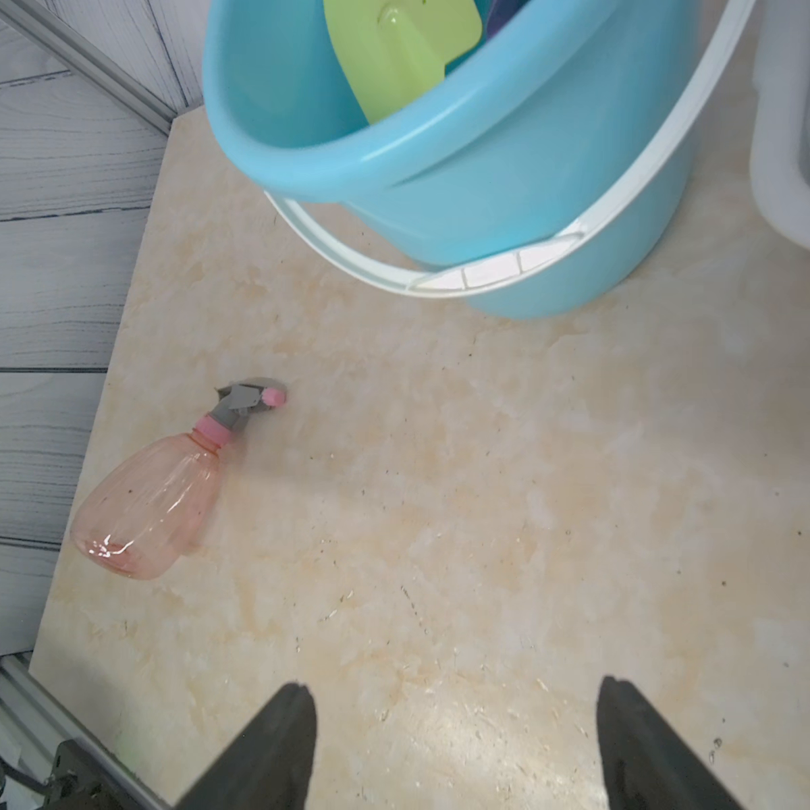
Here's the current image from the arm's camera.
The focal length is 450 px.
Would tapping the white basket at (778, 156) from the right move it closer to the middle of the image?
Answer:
yes
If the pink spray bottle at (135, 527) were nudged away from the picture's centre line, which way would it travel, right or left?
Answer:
left
